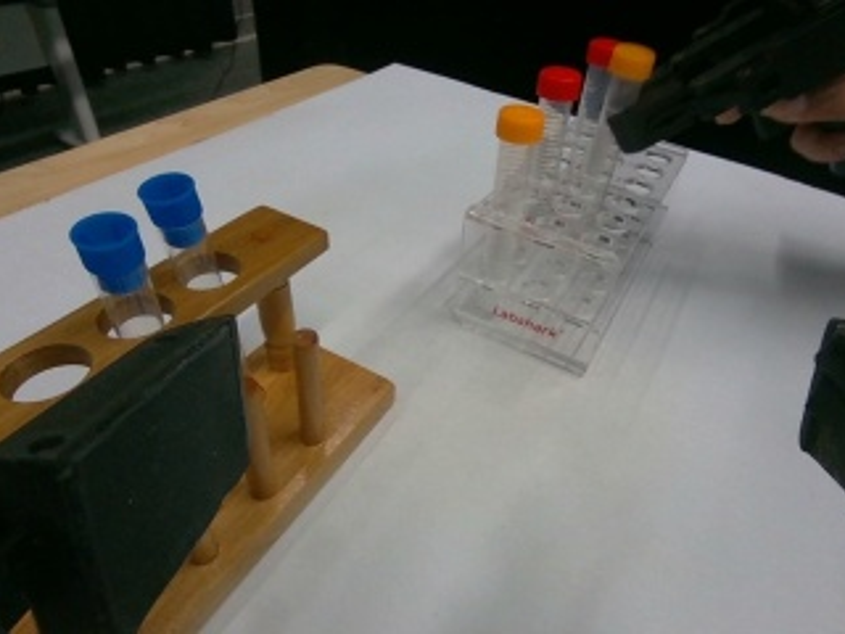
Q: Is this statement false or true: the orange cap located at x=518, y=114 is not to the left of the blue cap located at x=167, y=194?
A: True
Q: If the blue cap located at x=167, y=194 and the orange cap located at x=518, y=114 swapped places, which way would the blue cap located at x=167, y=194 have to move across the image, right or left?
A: Right
